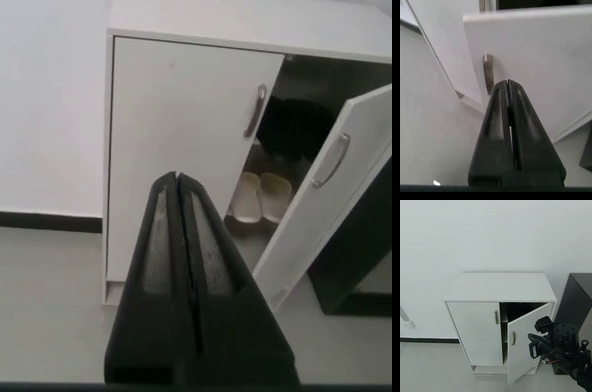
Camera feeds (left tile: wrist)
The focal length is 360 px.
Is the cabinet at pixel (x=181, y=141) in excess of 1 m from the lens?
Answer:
No.
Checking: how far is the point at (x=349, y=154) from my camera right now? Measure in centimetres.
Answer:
59.0 cm.
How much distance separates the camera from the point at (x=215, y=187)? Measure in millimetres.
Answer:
733 mm.
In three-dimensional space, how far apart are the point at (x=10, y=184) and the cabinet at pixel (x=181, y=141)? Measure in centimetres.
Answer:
68.3 cm.
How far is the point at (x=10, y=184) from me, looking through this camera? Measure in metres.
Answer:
1.040 m.
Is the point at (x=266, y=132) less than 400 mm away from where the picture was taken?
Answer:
No.
